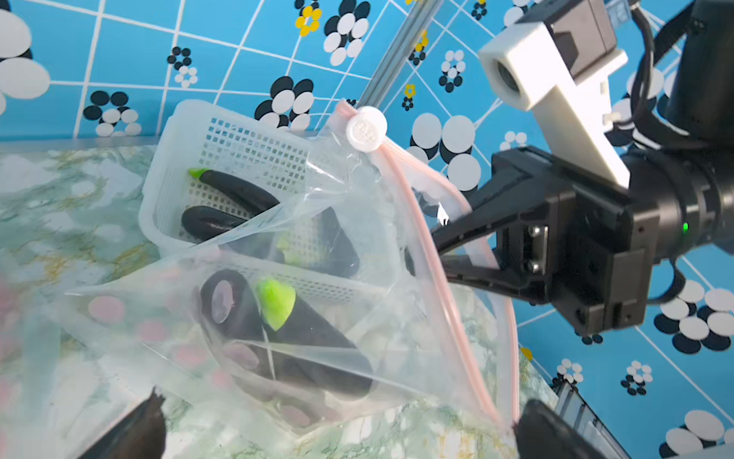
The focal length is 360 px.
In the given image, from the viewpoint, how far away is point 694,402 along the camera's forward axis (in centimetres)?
69.6

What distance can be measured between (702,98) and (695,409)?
2.406ft

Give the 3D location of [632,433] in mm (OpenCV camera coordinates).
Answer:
(501, 364, 761)

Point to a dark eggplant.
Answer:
(305, 340)

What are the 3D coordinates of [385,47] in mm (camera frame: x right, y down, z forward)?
(40, -402, 847)

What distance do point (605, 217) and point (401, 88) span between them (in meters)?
0.80

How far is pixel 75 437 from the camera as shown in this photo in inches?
12.53

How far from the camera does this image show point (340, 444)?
459mm

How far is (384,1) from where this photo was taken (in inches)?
28.75

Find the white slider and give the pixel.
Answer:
(365,128)

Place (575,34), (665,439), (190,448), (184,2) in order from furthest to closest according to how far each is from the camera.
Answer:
1. (665,439)
2. (184,2)
3. (190,448)
4. (575,34)

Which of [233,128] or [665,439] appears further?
[665,439]

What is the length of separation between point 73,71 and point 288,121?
0.42 m

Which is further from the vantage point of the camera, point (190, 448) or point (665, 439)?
point (665, 439)

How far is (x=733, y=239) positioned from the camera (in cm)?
20.2

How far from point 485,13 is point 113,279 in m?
0.81

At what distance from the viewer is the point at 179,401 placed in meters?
0.38

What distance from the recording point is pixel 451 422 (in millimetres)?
576

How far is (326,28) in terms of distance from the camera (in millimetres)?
681
